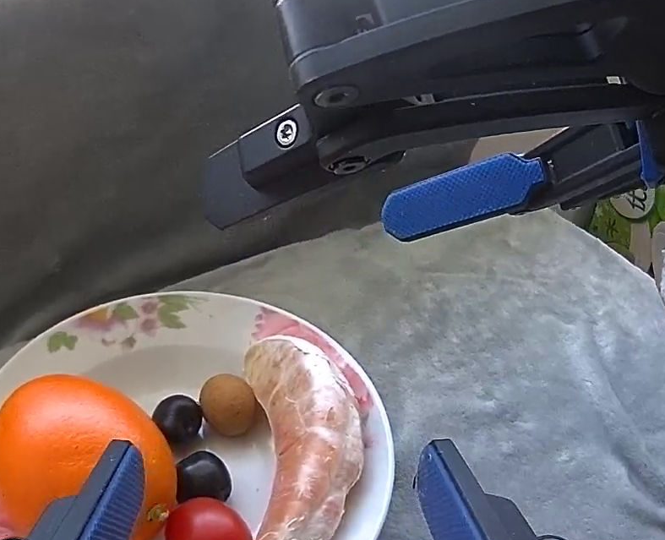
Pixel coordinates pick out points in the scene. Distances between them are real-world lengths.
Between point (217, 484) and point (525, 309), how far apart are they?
227 millimetres

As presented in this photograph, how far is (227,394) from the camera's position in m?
0.218

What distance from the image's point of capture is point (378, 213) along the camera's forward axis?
417mm

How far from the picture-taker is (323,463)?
17.0 cm

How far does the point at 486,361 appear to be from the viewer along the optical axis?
0.281 meters

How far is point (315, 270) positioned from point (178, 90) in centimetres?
14.3

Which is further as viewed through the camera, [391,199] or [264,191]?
[391,199]

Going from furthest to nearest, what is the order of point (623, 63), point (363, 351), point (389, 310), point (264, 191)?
point (389, 310)
point (363, 351)
point (264, 191)
point (623, 63)

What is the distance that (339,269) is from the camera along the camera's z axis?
1.120 feet

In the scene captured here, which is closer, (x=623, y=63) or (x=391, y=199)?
(x=623, y=63)

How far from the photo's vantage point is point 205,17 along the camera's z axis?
10.47 inches

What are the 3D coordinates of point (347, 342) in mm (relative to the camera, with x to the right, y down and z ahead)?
(9, 40, 284)

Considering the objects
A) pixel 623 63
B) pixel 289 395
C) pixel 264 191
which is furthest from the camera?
pixel 289 395

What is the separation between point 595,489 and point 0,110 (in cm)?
34.8

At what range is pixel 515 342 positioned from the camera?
296 mm

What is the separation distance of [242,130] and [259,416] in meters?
0.182

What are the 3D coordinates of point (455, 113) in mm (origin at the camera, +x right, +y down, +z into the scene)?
(23, -28, 90)

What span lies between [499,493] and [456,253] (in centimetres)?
19.4

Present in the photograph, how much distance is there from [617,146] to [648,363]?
222mm

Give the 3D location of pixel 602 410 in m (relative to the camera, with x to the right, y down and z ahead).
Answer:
(0.151, 0.073, 0.251)

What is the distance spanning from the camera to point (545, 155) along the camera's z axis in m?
0.149

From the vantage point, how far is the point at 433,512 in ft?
0.310

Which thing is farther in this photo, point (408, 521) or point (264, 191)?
point (408, 521)
